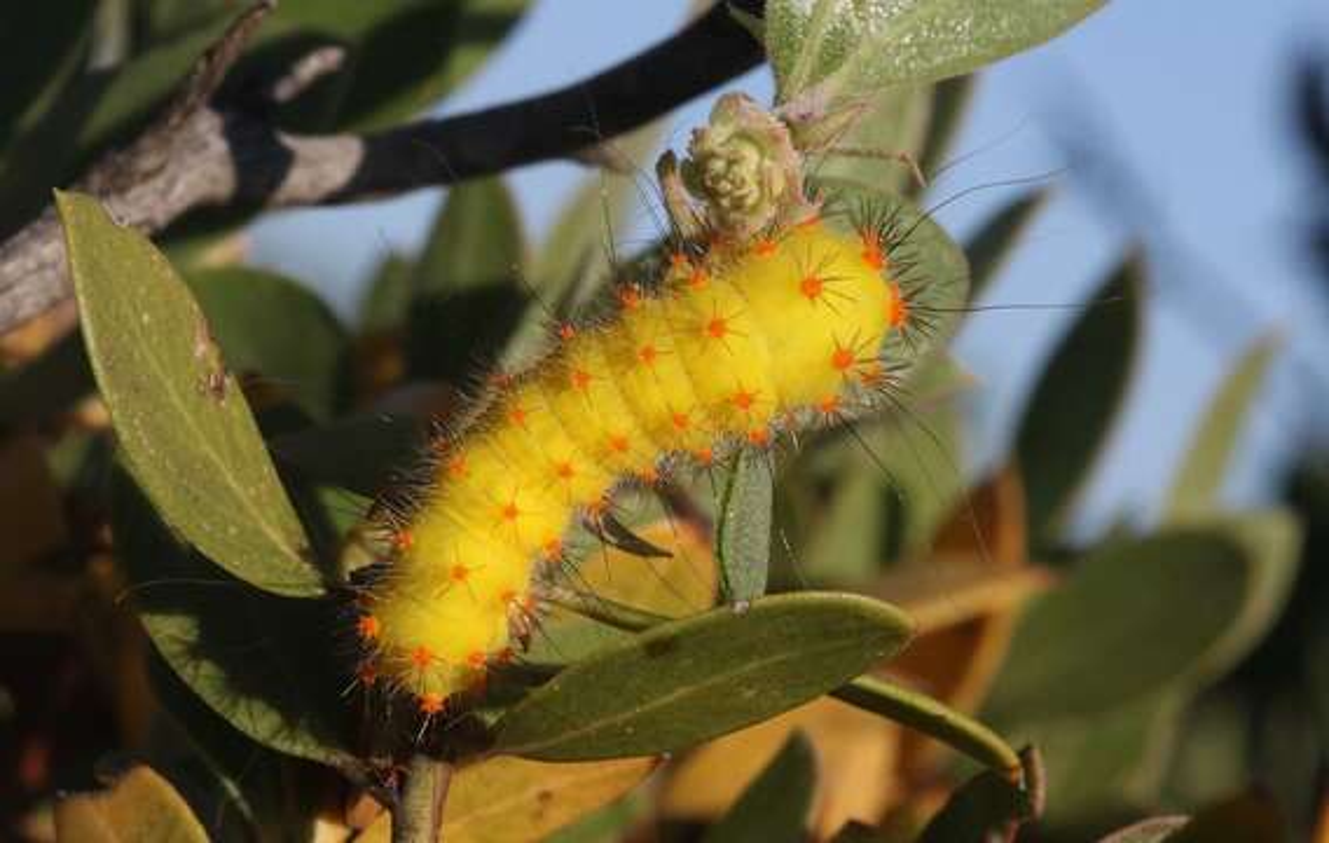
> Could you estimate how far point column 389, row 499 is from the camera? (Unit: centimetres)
29.1 centimetres
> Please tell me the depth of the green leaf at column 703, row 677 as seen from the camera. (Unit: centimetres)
26.5 centimetres
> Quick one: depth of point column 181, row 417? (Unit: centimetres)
27.1 centimetres
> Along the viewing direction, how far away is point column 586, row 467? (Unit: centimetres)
28.3 centimetres
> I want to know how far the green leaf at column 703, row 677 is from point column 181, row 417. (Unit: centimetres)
5.1 centimetres
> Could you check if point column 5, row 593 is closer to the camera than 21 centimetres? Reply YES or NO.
NO
